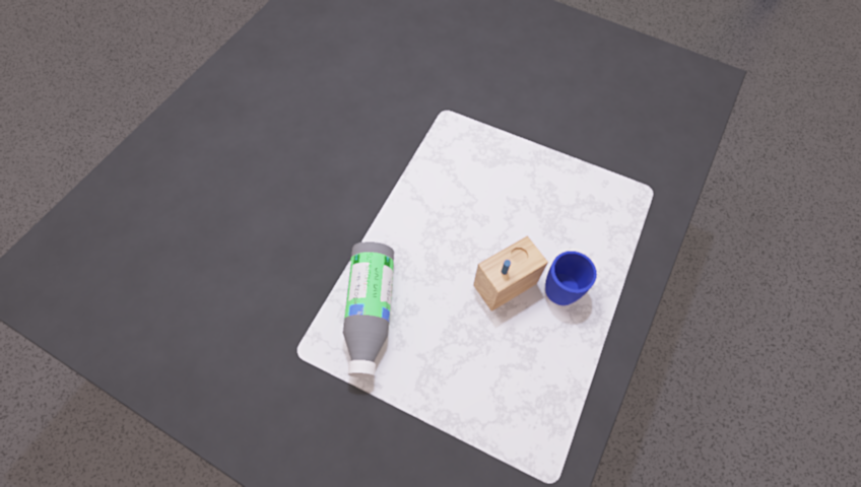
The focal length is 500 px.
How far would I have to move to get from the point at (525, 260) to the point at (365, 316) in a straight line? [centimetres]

19.7

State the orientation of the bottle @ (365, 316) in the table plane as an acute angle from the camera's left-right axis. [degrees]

88

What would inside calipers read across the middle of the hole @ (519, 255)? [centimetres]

2.1

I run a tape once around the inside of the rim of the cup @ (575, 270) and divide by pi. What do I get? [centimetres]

4.7

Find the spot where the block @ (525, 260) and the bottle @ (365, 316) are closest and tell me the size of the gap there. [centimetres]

10.0

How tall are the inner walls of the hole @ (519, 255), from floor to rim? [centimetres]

0.5

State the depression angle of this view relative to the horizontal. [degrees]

63

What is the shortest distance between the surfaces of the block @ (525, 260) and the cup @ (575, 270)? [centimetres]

0.4

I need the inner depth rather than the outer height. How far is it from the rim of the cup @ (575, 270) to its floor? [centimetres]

5.4

